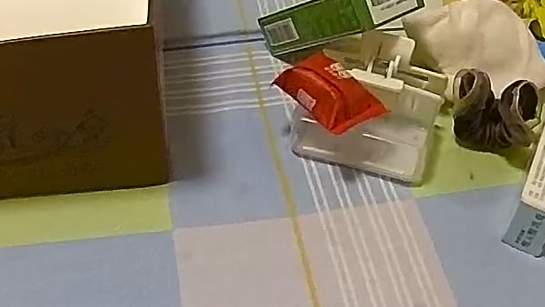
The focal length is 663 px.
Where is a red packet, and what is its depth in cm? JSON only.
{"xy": [329, 90], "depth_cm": 36.7}
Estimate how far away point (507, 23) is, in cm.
43.1
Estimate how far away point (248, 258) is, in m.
0.351
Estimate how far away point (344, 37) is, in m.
0.412
